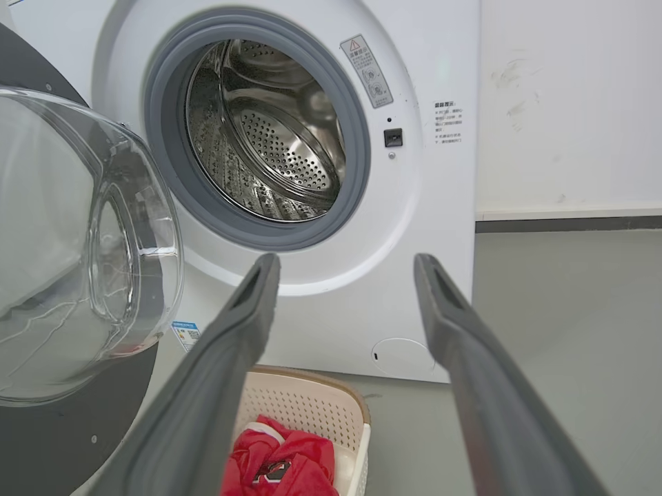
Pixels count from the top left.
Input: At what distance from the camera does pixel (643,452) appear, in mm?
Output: ~486 millimeters.
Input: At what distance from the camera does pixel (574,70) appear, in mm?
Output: ~791 millimeters.
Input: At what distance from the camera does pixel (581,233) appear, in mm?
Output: ~967 millimeters.
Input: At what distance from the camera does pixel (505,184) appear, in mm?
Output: ~972 millimeters.
